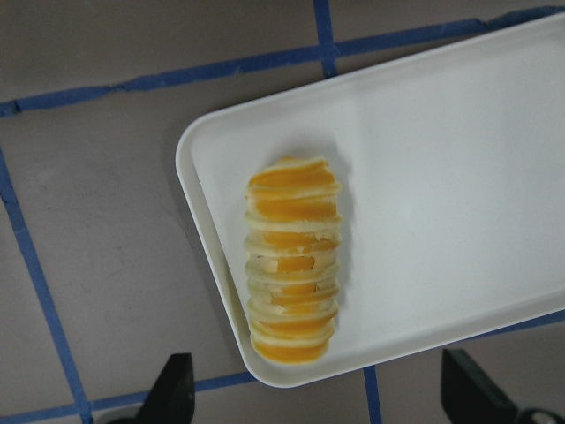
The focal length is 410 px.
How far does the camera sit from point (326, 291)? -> Around 28cm.
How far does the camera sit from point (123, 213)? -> Around 30cm.
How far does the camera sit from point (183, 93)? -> Around 28cm.
